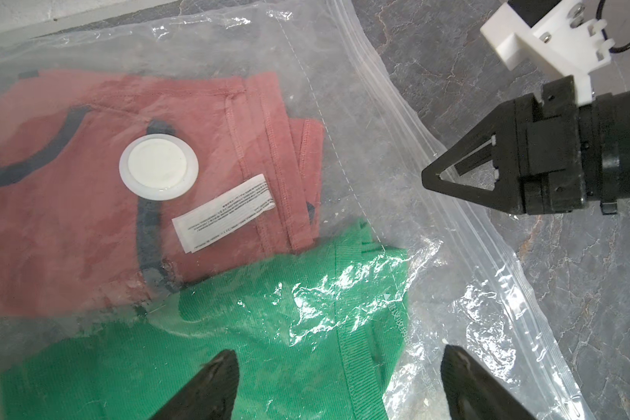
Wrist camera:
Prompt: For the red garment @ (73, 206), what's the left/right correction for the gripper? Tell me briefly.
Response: From here, 8.7 inches to the left.

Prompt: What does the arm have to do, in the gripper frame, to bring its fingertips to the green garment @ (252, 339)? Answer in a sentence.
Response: Shift 2.7 inches to the left, 3.1 inches down and 3.1 inches forward.

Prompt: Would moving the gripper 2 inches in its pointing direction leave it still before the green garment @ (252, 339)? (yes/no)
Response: yes

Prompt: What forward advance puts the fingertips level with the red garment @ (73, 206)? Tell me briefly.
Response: Approx. 5.2 inches.

